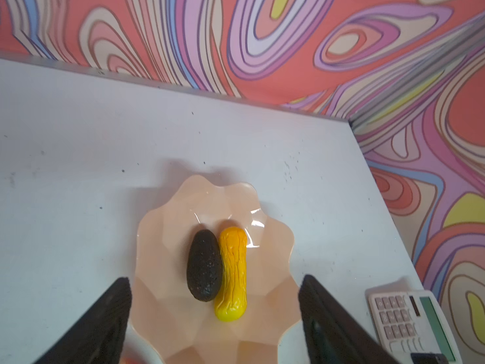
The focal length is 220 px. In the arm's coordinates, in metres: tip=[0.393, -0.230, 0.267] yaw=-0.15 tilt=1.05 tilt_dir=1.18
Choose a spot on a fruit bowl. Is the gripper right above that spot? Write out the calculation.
Fruit bowl: pixel (175, 321)
Spot straight below the gripper: (141, 302)
Error right in the image ≈ 0.048 m
Error up in the image ≈ -0.021 m
Image right, in the arm's axes = (cos(yaw), sin(yaw)) = (cos(-0.15), sin(-0.15)) = (0.989, -0.149)
Image up, in the arm's axes = (-sin(yaw), cos(yaw)) = (0.149, 0.989)
Move = error right × image right + error up × image up = 0.048 × (0.989, -0.149) + (-0.021) × (0.149, 0.989) = (0.044, -0.028) m
New position = tip + move = (0.393, -0.230) + (0.044, -0.028) = (0.437, -0.258) m
Distance to move = √(0.044² + (-0.028)²) = 0.052 m
Lined up (within 0.02 m)? 0.052 ≥ 0.02, so no
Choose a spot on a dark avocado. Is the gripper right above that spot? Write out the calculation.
Dark avocado: pixel (204, 272)
Spot straight below the gripper: (141, 302)
Error right in the image ≈ 0.073 m
Error up in the image ≈ 0.030 m
Image right, in the arm's axes = (cos(yaw), sin(yaw)) = (cos(-0.15), sin(-0.15)) = (0.989, -0.149)
Image up, in the arm's axes = (-sin(yaw), cos(yaw)) = (0.149, 0.989)
Move = error right × image right + error up × image up = 0.073 × (0.989, -0.149) + 0.030 × (0.149, 0.989) = (0.077, 0.019) m
New position = tip + move = (0.393, -0.230) + (0.077, 0.019) = (0.470, -0.211) m
Distance to move = √(0.077² + 0.019²) = 0.079 m
Lined up (within 0.02 m)? 0.079 ≥ 0.02, so no
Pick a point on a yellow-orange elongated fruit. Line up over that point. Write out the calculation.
Yellow-orange elongated fruit: pixel (230, 301)
Spot straight below the gripper: (141, 302)
Error right in the image ≈ 0.112 m
Error up in the image ≈ 0.000 m
Image right, in the arm's axes = (cos(yaw), sin(yaw)) = (cos(-0.15), sin(-0.15)) = (0.989, -0.149)
Image up, in the arm's axes = (-sin(yaw), cos(yaw)) = (0.149, 0.989)
Move = error right × image right + error up × image up = 0.112 × (0.989, -0.149) + 0.000 × (0.149, 0.989) = (0.111, -0.017) m
New position = tip + move = (0.393, -0.230) + (0.111, -0.017) = (0.504, -0.247) m
Distance to move = √(0.111² + (-0.017)²) = 0.112 m
Lined up before moving (within 0.02 m)? 0.112 ≥ 0.02, so no
